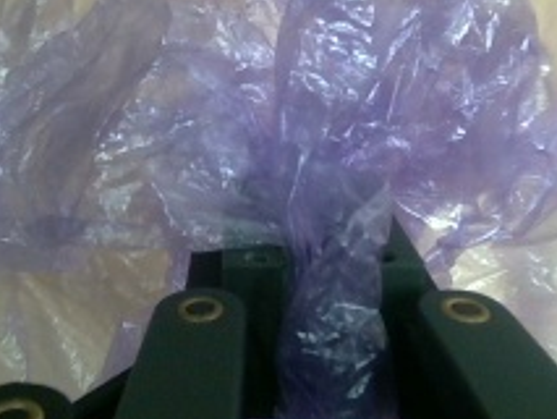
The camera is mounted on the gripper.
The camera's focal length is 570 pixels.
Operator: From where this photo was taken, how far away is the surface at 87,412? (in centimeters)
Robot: 6.3
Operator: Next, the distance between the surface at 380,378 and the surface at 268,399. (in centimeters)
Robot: 1.7
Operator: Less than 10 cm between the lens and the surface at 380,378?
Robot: Yes
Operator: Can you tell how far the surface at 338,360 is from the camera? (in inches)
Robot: 3.0
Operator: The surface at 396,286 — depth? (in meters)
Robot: 0.079
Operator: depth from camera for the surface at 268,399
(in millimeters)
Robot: 84
